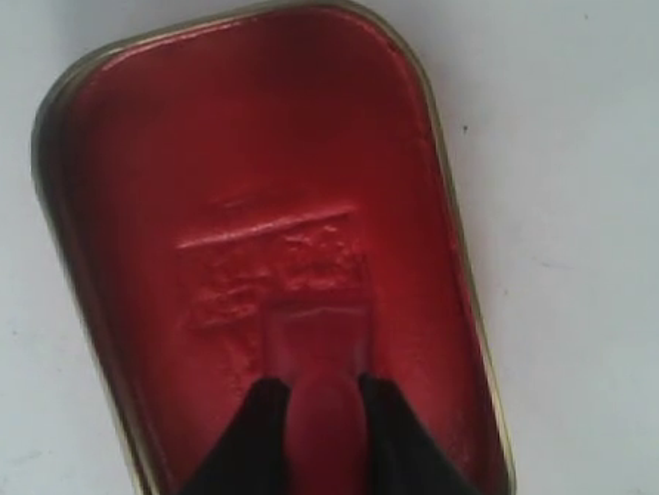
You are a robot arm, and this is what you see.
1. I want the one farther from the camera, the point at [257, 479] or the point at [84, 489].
The point at [84, 489]
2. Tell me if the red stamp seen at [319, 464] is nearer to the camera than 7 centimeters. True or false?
False
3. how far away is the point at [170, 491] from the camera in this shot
17.8 centimeters
